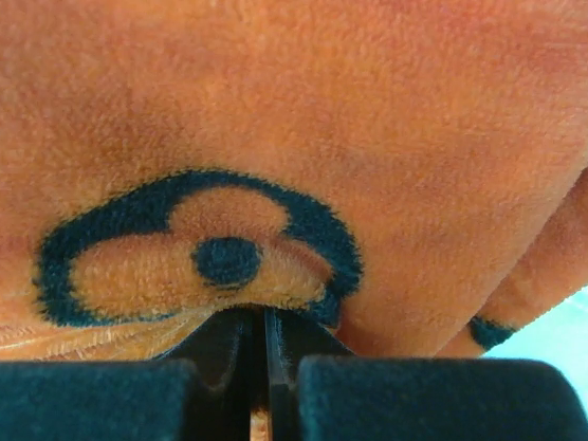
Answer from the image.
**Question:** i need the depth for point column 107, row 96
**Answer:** 7.3 centimetres

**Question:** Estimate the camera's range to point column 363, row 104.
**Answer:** 8.0 centimetres

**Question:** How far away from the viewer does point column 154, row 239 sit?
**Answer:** 9.0 centimetres

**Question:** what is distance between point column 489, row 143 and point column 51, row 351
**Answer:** 10.4 centimetres

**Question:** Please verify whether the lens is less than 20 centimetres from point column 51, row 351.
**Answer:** yes

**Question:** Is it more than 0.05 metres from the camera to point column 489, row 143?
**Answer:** yes

